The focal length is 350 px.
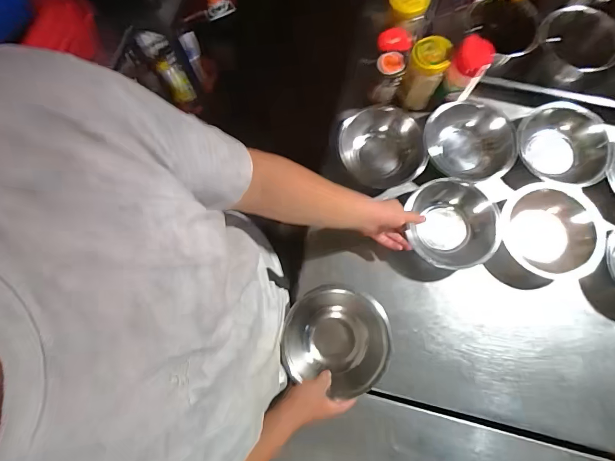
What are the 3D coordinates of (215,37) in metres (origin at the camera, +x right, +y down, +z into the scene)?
(-0.374, -0.788, 1.440)

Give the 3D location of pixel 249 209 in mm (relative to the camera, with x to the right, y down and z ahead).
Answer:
(-88, -32, 529)

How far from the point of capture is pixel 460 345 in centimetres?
71.4

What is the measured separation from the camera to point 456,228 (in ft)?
2.522

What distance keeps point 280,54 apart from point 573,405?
1410 millimetres

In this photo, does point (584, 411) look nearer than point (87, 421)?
No

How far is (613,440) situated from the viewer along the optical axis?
0.665 m

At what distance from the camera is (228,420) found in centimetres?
33.4

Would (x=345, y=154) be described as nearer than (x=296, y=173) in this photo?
No

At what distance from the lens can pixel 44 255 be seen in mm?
195

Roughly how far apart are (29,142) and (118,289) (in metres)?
0.099

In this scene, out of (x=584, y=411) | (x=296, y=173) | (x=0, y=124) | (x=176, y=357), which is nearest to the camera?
(x=0, y=124)

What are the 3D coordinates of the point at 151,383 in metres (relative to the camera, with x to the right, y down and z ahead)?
(-0.107, 0.105, 0.243)

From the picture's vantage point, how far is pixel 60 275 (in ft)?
0.651

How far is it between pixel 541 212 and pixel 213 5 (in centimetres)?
136.8

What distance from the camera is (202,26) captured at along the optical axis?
1.430 m

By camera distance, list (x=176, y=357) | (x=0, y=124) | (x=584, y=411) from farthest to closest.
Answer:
(x=584, y=411)
(x=176, y=357)
(x=0, y=124)

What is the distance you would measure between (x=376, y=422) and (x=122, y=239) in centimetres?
64.3

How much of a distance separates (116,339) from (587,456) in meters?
0.860

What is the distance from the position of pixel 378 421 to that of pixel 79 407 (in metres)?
0.623

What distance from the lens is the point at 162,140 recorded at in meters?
0.282

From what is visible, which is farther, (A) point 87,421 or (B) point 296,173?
(B) point 296,173

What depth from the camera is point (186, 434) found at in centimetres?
27.2
